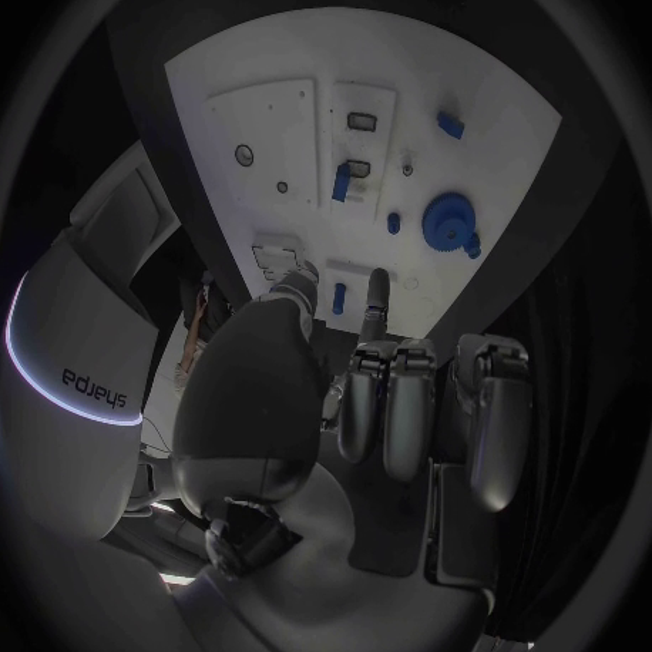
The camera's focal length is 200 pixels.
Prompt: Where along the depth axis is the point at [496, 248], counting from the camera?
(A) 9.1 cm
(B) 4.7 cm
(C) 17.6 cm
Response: C

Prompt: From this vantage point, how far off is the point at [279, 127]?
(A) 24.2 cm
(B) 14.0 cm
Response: B

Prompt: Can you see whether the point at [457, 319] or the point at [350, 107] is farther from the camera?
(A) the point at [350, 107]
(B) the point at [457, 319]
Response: B

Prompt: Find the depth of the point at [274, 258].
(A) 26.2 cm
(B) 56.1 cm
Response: A

